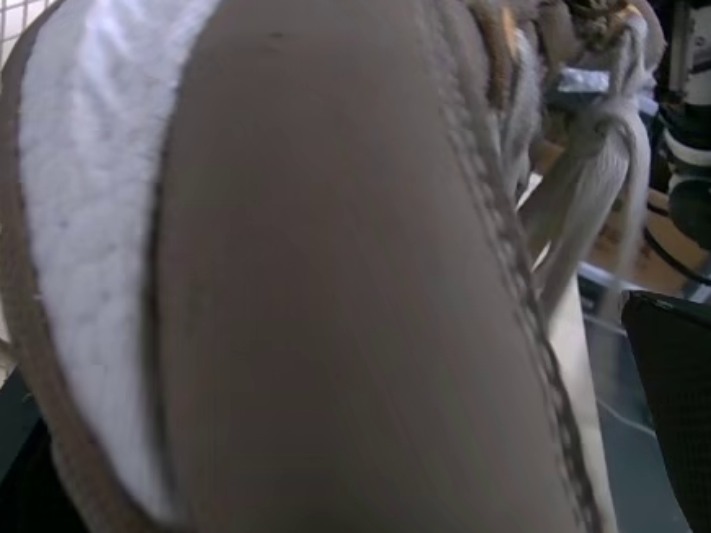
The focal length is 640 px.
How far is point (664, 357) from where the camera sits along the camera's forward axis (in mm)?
88

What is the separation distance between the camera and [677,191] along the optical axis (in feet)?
1.363

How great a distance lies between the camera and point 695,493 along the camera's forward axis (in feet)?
0.260

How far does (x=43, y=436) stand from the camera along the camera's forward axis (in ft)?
0.212

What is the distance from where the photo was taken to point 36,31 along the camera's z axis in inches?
2.71

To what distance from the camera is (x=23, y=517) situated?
0.197ft

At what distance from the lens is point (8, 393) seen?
6.7 centimetres

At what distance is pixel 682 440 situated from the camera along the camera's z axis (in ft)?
0.270

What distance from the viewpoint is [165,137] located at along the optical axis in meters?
0.062
